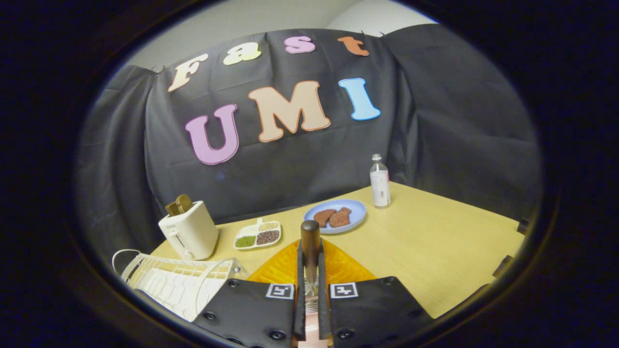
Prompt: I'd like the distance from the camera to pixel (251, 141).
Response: About 705 mm from the camera.

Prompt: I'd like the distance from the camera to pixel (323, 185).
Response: About 828 mm from the camera.

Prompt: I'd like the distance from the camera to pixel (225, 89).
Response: About 607 mm from the camera.

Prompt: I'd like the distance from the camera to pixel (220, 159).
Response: About 680 mm from the camera.

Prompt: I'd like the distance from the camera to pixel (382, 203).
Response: About 515 mm from the camera.

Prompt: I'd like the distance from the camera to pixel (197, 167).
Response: About 655 mm from the camera.

